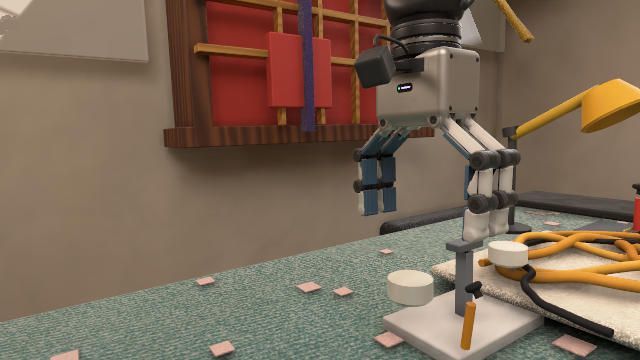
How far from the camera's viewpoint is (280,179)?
2.079m

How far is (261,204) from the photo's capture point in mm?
2029

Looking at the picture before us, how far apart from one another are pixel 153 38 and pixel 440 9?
1.654m

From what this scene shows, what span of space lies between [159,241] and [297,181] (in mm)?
768

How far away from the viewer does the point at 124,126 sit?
1.641 metres

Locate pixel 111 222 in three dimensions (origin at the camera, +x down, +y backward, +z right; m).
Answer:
(0.182, -1.645, -0.892)

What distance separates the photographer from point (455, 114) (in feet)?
1.068

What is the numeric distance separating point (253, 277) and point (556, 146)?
2779 mm

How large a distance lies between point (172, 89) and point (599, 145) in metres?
2.643

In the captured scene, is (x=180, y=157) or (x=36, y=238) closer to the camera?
(x=36, y=238)

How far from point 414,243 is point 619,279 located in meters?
0.431

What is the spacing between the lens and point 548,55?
9.036ft

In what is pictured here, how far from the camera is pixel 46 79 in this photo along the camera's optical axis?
1.480m

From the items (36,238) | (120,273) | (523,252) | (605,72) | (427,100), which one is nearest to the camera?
(427,100)

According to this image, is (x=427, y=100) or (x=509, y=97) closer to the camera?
(x=427, y=100)

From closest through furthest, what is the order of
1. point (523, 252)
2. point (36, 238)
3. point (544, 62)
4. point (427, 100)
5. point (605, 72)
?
point (427, 100)
point (523, 252)
point (36, 238)
point (605, 72)
point (544, 62)

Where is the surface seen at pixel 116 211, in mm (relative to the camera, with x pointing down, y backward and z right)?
(135, -1652, -874)

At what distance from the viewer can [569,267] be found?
0.616 m

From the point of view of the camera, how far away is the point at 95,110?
5.177 ft

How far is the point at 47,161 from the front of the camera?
1.503 meters

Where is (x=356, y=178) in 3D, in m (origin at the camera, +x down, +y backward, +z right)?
(-0.009, -2.372, 0.225)

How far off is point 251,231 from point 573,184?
2.254 metres
